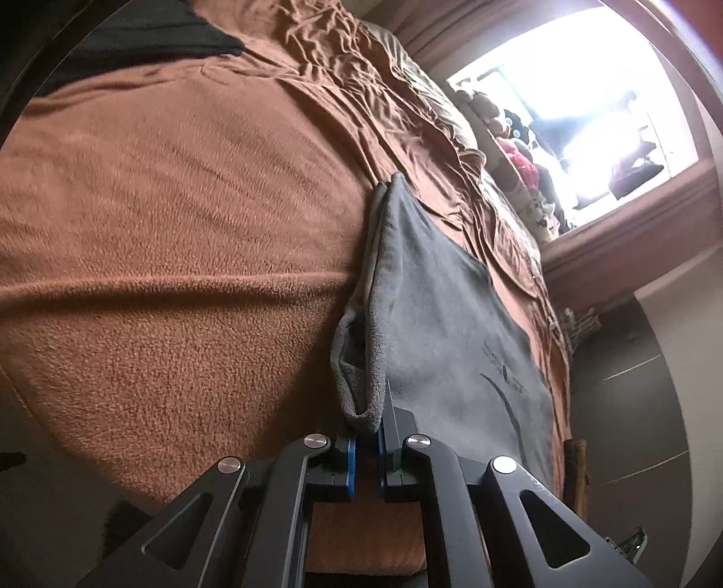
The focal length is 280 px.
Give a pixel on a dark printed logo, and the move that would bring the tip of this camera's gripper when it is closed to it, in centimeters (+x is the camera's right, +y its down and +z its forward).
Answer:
(507, 378), offset (20.2, 5.7, 21.4)

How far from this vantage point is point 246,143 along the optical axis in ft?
0.591

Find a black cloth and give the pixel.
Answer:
(149,35)

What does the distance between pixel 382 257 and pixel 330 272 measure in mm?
38

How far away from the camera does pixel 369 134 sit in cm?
38.5

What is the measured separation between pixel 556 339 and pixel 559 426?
0.299 m

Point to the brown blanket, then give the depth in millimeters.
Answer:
(180,225), 121 millimeters

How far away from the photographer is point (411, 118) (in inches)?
21.62

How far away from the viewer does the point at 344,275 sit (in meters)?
0.201

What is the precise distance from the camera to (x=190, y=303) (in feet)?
0.373

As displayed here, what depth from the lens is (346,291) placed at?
0.643ft

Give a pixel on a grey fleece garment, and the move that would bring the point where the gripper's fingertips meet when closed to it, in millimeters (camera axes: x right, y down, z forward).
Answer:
(433, 316), offset (64, -31, 116)

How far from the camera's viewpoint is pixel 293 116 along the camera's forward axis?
0.242 metres

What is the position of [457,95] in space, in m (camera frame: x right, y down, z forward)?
(0.525, -1.207, 1.131)

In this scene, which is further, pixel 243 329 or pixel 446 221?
pixel 446 221

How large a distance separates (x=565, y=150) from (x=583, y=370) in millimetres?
1629

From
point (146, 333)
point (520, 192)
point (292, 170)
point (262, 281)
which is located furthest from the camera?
point (520, 192)

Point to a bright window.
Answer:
(578, 99)

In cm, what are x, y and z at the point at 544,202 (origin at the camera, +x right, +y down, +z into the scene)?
(116.9, -71.2, 141.4)

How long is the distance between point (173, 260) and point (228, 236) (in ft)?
0.126

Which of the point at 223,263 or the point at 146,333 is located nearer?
the point at 146,333

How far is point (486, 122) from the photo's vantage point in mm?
1195
